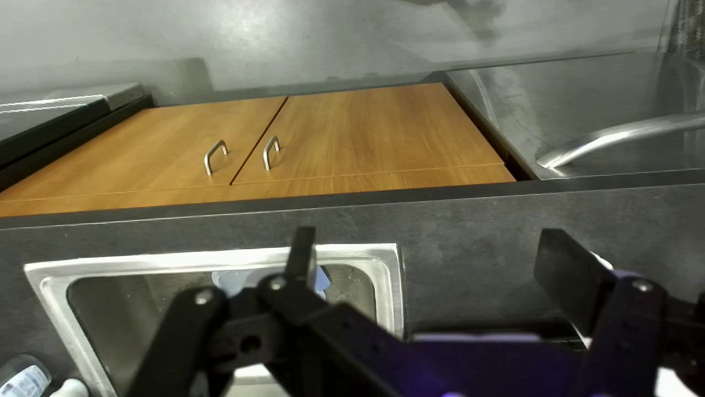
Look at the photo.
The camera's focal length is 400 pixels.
the point at (482, 294) vs the point at (329, 132) farther: the point at (329, 132)
Distance (the point at (329, 132), the point at (27, 336)): 639 millimeters
the point at (21, 216) z-depth: 581 millimeters
distance camera to the point at (27, 336): 648 millimeters
distance from camera to the point at (487, 269): 562 millimeters
the point at (527, 119) camera distance: 743 millimeters
the point at (544, 35) camera range: 1233 millimeters
